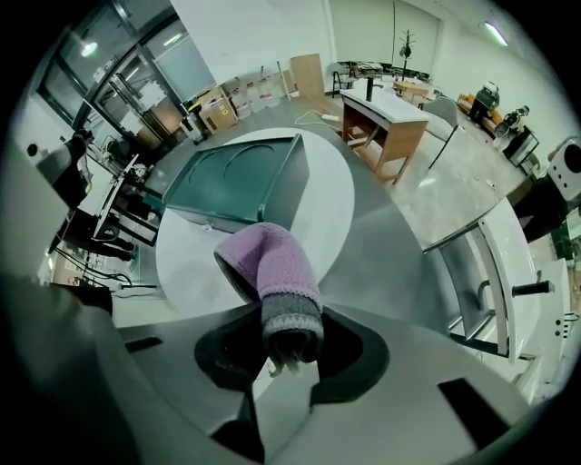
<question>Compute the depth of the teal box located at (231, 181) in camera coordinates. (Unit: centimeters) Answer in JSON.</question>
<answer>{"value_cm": 16.9}</answer>
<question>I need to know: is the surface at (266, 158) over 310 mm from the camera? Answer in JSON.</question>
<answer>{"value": false}</answer>
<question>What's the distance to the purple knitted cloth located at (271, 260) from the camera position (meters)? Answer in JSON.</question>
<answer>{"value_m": 0.098}</answer>
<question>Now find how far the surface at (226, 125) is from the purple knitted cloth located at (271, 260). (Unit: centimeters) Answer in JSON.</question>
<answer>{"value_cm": 277.8}</answer>
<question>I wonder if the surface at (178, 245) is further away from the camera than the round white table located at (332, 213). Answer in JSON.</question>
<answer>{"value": true}</answer>
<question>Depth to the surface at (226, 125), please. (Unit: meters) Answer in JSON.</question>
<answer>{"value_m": 1.818}</answer>
